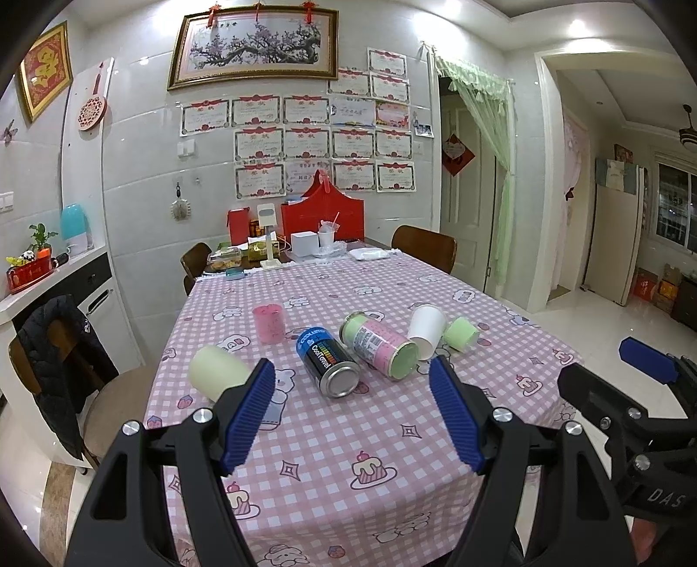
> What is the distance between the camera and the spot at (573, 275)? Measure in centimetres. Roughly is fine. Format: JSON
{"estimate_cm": 250}
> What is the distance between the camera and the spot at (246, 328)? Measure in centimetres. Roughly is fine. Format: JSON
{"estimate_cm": 55}
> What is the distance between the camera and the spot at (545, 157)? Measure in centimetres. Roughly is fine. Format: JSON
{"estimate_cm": 158}
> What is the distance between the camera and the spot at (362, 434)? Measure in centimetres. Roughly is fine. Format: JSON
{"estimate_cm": 31}
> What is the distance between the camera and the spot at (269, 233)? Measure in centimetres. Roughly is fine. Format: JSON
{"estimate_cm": 94}
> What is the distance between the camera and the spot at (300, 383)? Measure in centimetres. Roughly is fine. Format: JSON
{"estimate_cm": 40}
